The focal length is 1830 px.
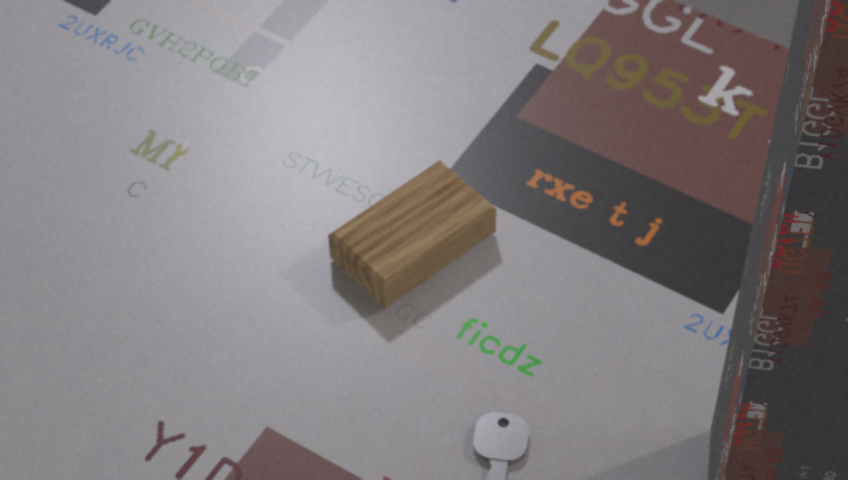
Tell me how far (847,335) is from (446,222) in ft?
0.685

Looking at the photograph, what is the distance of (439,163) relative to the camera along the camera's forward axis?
0.675 meters

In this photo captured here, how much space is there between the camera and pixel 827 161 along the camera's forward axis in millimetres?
427

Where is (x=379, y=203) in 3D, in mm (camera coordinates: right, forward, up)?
(-16, 663, 13)

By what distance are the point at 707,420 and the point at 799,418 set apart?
0.113 m

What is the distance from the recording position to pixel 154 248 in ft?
2.206

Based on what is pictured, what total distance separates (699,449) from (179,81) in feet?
0.839

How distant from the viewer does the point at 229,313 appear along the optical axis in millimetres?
654

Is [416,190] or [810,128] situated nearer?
[810,128]

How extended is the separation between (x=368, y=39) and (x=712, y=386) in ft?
0.682

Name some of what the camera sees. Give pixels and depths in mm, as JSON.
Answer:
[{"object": "key", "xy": [500, 442], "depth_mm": 615}]

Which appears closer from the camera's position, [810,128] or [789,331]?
[810,128]

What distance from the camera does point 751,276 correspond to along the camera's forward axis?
1.702 ft

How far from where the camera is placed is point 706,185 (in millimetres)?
688

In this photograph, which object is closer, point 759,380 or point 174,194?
point 759,380

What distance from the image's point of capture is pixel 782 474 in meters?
0.535

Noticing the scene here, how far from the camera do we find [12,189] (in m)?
0.691

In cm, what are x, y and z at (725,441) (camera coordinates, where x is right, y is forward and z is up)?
(9.1, 54.9, -6.0)
